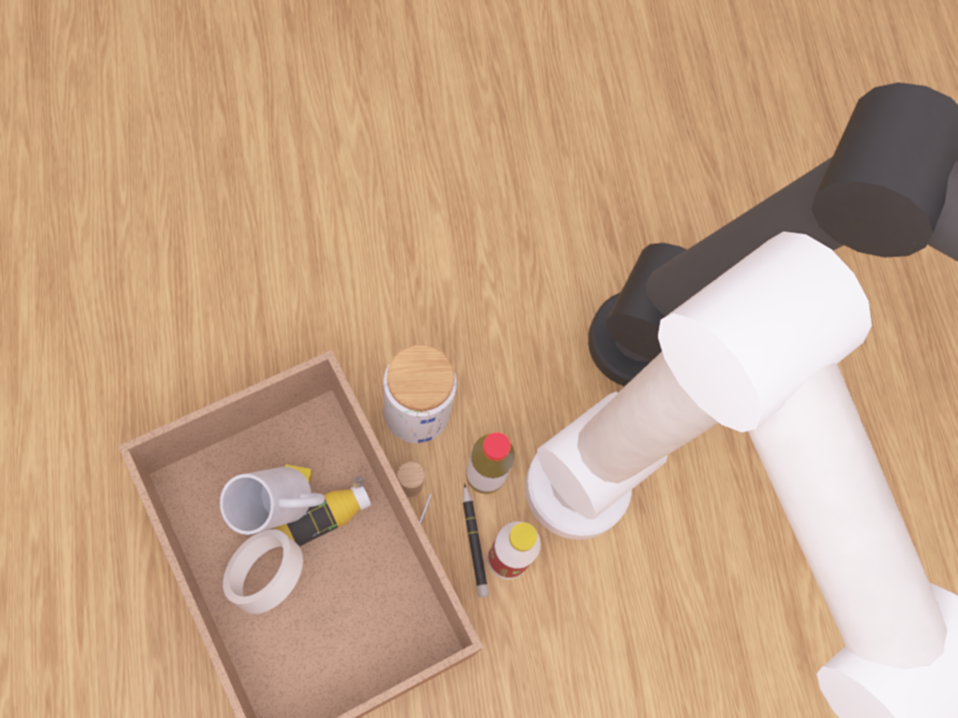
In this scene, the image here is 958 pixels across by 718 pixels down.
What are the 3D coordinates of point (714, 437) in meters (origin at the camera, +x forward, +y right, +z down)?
(1.383, 0.304, 0.101)

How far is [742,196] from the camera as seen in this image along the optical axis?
4.948 feet

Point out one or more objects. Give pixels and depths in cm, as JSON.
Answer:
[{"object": "cylinder", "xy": [411, 478], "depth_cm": 127.5}]

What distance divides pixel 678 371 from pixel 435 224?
0.733 m

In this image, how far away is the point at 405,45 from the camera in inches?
60.78

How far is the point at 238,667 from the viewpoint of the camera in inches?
48.52

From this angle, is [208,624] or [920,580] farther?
[208,624]

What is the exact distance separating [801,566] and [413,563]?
484 millimetres

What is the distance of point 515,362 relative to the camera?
1.393 meters

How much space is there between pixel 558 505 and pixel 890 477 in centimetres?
44.5

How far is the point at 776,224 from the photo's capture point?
0.995 m

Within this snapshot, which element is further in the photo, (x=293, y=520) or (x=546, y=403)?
(x=546, y=403)

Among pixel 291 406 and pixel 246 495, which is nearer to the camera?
pixel 246 495

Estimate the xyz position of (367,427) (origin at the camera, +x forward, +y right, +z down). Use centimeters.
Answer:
(122.2, -12.8, 7.9)

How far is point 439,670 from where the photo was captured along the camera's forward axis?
113.8 centimetres

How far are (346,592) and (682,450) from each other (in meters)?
0.460

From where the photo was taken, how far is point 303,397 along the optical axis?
1.328m

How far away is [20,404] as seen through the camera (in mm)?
1317
